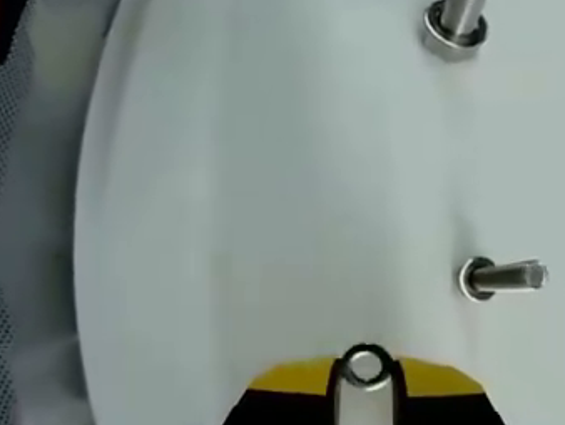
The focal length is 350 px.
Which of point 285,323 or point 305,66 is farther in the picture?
point 305,66

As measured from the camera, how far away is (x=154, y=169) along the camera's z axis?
185mm

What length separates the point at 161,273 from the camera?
0.172m

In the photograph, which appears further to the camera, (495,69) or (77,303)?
(77,303)

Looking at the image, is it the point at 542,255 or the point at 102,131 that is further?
the point at 102,131

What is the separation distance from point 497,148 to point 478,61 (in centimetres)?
5.4

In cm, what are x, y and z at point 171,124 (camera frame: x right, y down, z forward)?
(-6.4, -4.8, 18.9)

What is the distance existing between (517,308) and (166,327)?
0.556ft

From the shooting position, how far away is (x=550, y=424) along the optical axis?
0.116 metres

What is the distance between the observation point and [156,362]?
16.3 cm

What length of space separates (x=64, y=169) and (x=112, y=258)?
3.33 inches

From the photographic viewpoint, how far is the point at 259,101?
0.591ft

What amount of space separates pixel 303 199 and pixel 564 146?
143 mm

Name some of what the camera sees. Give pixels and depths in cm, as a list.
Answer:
- small washer (368,368): 12.4 cm
- small bolt (498,278): 10.7 cm

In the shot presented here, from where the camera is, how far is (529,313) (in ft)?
0.431

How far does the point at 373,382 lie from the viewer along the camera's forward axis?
119 mm

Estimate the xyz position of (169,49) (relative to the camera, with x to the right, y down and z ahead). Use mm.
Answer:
(-77, -102, 204)

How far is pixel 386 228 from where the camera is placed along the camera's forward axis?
15.4 cm
